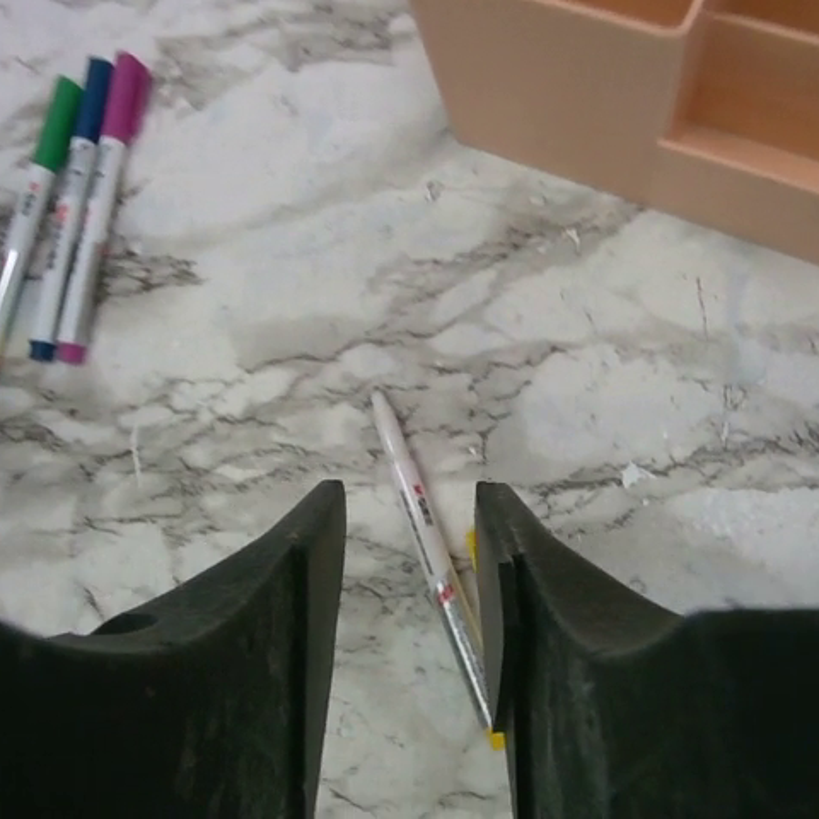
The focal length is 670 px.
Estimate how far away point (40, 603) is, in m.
0.267
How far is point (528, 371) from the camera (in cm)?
24.3
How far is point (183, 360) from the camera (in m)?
0.273
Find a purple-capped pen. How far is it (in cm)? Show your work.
Pixel: (128, 89)
Opposite edges: (64, 360), (136, 60)
Span in the image = √((136 − 64)² + (360 − 60)²) = 309 px
Real span ≈ 13.8 cm
Distance from the camera = focal length × real span / span in the image = 670 × 13.8 / 309 = 29.9 cm
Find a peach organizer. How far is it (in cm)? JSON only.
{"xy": [811, 128], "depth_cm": 21.1}
